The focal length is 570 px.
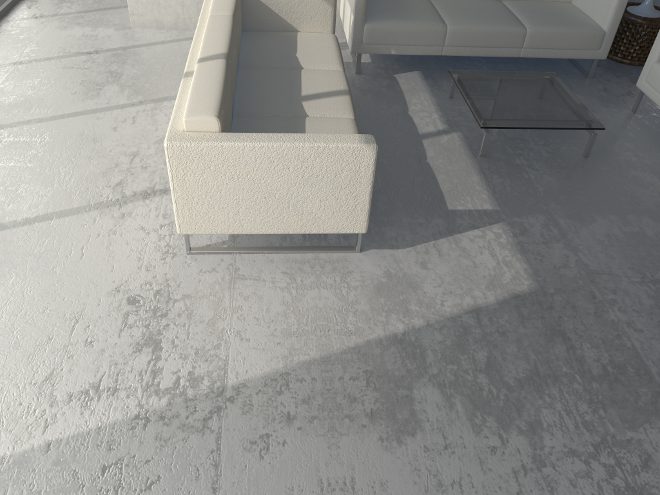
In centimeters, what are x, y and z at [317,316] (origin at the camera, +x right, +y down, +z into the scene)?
(-5, 28, 228)

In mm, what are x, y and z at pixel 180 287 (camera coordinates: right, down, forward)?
(-618, 164, 2366)

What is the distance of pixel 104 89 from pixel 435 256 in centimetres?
246

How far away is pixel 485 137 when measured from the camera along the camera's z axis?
323cm

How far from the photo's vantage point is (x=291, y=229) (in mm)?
2407

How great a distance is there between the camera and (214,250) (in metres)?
2.53

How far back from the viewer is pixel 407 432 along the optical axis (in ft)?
6.25

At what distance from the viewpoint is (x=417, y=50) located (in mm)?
3998

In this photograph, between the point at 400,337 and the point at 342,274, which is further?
the point at 342,274

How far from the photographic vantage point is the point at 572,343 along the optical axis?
2.25 meters

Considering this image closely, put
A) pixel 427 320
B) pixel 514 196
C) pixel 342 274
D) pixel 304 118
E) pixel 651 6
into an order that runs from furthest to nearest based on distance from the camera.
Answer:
pixel 651 6
pixel 514 196
pixel 304 118
pixel 342 274
pixel 427 320

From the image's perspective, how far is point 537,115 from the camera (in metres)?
3.33

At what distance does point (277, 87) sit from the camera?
118 inches

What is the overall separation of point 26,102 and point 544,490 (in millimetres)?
3468

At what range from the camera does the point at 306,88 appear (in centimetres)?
299

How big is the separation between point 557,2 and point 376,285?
3.23 meters

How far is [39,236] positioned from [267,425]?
56.2 inches

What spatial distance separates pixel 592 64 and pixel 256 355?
137 inches

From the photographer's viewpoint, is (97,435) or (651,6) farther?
(651,6)

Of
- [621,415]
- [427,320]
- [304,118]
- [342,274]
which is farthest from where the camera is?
[304,118]

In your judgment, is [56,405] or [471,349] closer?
[56,405]

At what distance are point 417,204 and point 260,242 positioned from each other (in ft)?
2.77

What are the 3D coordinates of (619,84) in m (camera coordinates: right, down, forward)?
(2.13, -1.20, 4.21)
